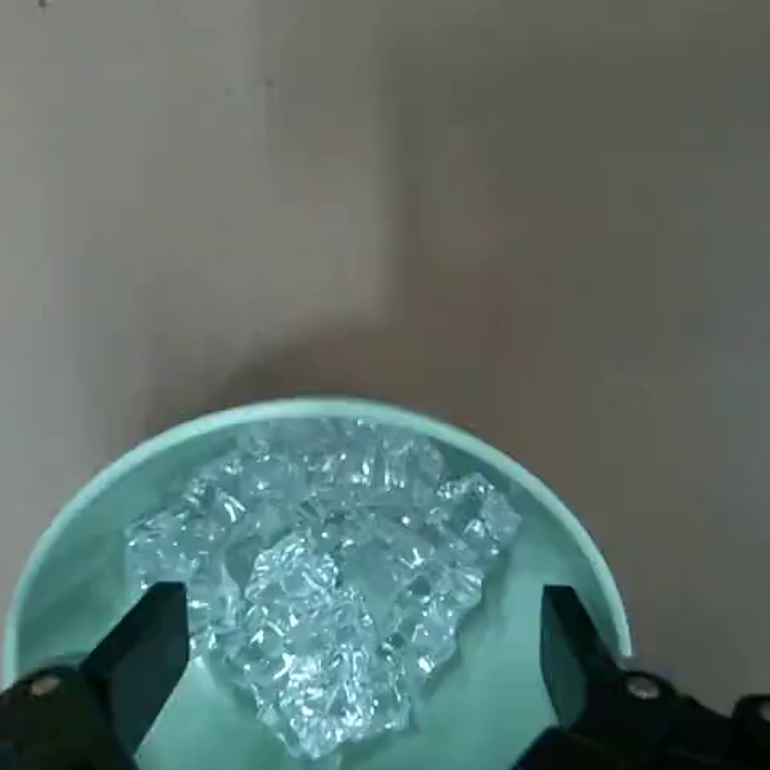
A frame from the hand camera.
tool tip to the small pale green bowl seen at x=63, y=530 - 7 centimeters.
